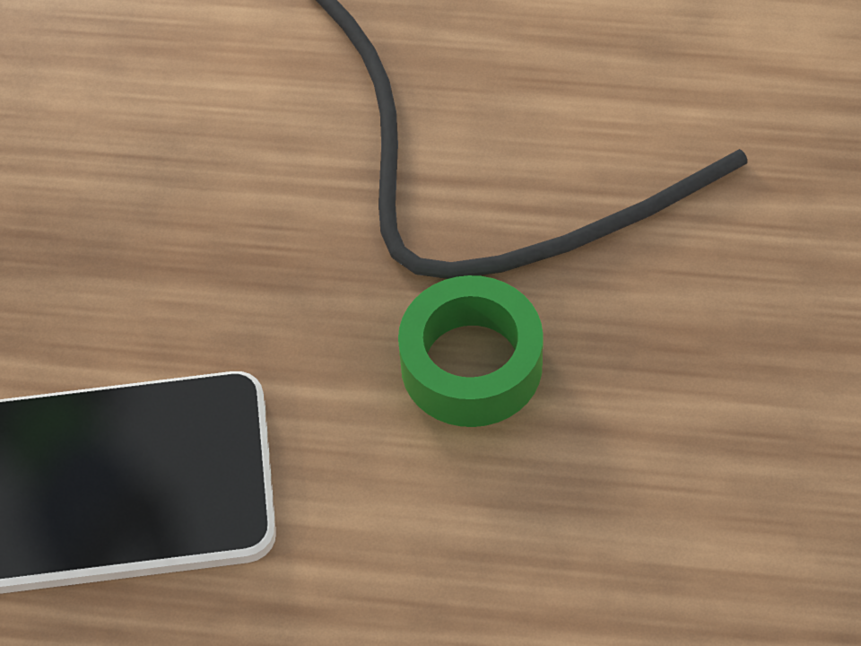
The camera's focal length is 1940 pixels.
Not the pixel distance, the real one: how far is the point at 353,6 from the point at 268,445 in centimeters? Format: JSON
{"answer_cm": 20}

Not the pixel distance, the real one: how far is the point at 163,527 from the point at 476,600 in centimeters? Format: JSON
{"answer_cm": 10}

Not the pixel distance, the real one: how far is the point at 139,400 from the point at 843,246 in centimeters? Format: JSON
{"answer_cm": 25}

